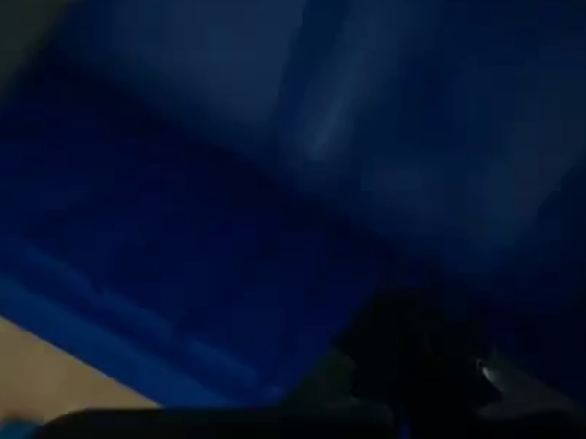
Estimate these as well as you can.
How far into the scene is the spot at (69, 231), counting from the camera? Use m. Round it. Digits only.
0.20
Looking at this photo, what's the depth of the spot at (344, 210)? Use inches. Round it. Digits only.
10
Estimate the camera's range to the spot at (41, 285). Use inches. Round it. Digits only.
7
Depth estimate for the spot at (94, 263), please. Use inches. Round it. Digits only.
8
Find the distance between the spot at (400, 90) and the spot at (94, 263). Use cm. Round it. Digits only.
16
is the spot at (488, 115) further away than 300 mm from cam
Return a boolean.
false
